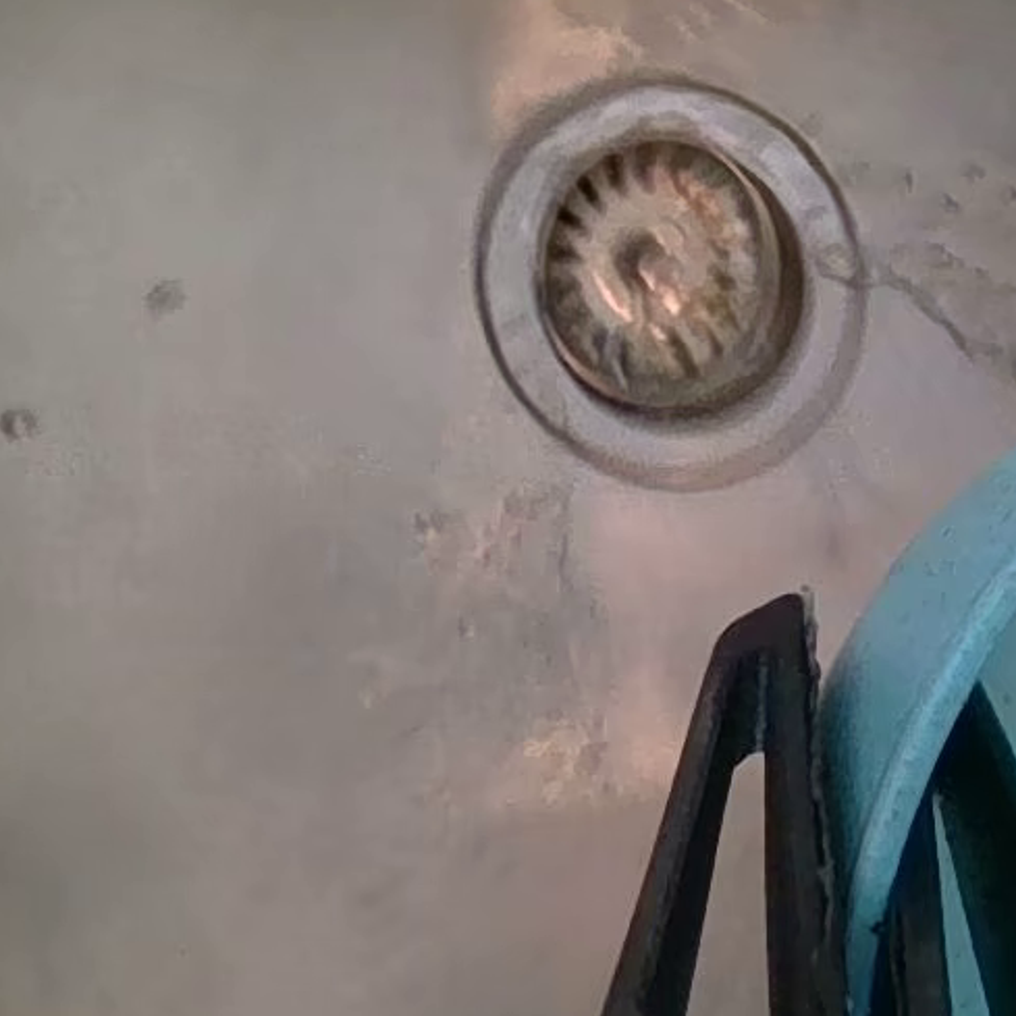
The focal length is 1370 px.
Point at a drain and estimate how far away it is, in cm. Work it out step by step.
Location: (665, 237)
Endpoints: (670, 86), (670, 487)
Apparent size = 487 − 86 = 401 px
Actual size ≈ 12.1 cm
Depth = focal length × actual size ÷ apparent size = 1370 × 12.1 ÷ 401 = 41.3 cm
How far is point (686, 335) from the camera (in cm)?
42.3
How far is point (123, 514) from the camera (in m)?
0.382
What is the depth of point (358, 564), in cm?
40.2
